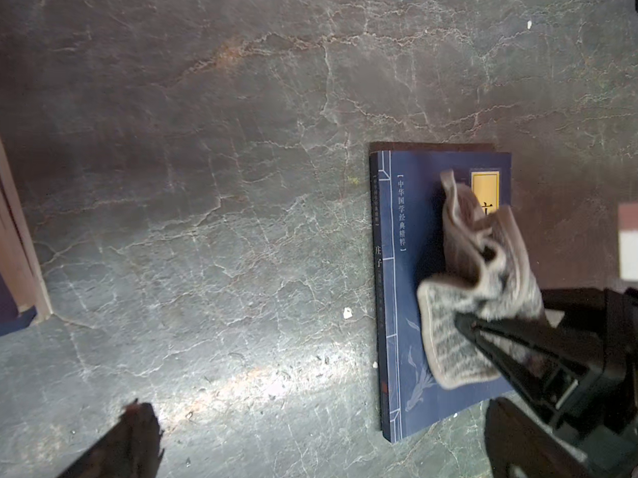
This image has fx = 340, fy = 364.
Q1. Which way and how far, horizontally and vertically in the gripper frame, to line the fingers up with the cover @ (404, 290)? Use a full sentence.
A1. In the end effector's frame, pointing the fingers straight at the cover @ (404, 290) calls for a shift of 5.7 centimeters right and 5.8 centimeters down.

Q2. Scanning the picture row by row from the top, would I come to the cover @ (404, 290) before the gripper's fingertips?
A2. Yes.

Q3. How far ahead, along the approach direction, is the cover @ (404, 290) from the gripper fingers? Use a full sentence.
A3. The axial distance from the jaws to the cover @ (404, 290) is 13.0 centimeters.

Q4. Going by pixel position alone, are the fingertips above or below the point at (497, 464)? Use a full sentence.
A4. The fingertips appear above the point at (497, 464) in the frame.

